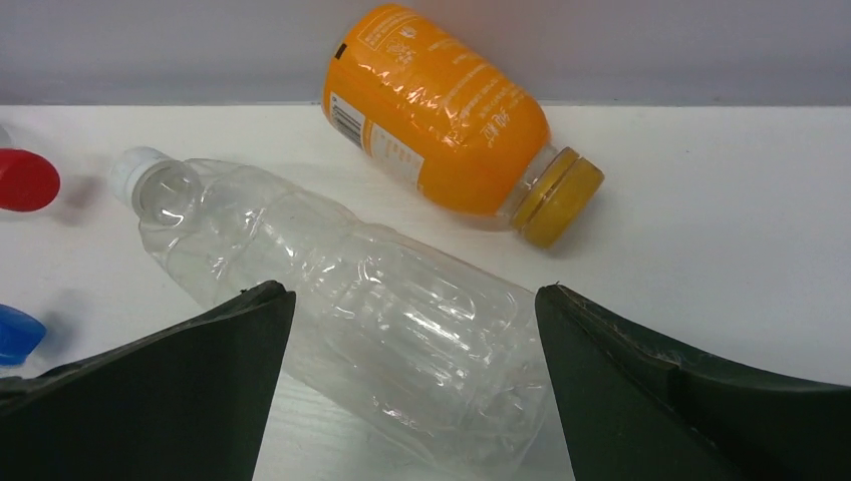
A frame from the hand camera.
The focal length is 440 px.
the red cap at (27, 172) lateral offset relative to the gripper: Left: 8 inches.
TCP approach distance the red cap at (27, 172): 3 inches.
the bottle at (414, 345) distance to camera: 7 inches.
